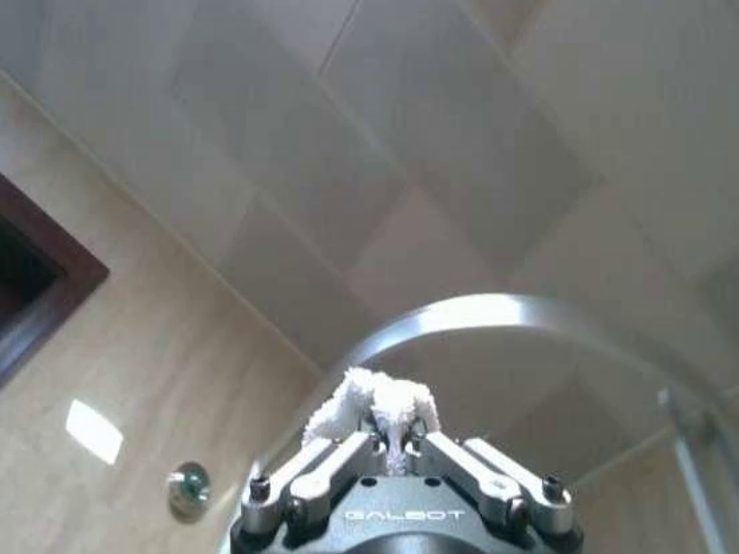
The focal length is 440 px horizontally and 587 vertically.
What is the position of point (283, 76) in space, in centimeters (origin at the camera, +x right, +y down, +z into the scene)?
(-19.1, -33.1, 96.5)

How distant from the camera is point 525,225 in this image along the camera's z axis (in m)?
0.985

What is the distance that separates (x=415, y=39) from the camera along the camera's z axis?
0.886 metres

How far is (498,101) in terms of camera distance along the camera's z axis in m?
0.894

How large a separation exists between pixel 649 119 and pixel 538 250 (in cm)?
28.7

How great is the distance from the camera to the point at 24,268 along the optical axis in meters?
1.011

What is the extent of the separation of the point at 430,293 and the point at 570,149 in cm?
40.9

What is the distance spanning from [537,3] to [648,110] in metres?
0.270

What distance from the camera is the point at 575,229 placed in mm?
967

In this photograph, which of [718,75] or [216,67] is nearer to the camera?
[718,75]

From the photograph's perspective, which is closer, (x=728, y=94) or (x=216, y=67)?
(x=728, y=94)

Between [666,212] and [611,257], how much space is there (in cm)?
12.3

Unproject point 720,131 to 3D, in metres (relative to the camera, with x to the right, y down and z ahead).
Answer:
(0.677, -0.210, 0.840)

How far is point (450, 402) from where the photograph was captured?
1.232 meters

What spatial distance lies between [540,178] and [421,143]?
0.860 feet

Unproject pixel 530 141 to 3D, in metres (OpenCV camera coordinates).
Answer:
(0.336, -0.213, 0.912)

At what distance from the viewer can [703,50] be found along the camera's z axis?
2.625ft

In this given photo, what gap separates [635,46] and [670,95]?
0.103 meters

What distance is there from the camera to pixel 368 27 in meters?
0.900

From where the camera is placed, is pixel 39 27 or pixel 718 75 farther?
pixel 39 27

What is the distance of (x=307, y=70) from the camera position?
3.123 feet
